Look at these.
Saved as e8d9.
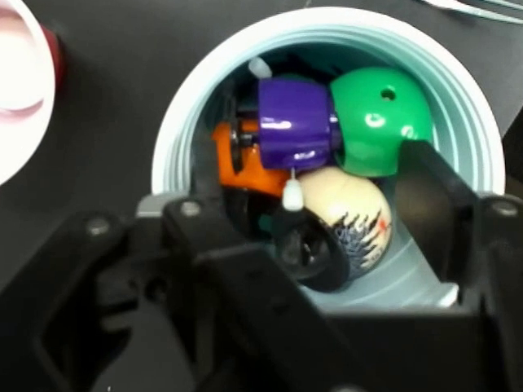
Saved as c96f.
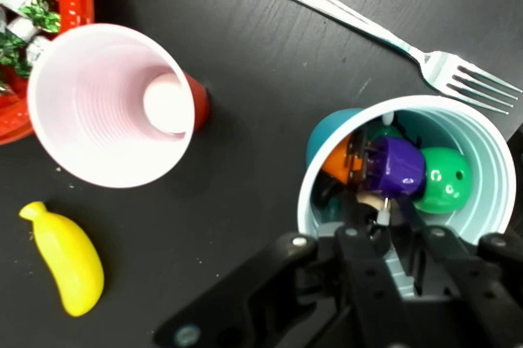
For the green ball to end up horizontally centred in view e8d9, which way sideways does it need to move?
left
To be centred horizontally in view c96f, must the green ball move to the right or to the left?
left
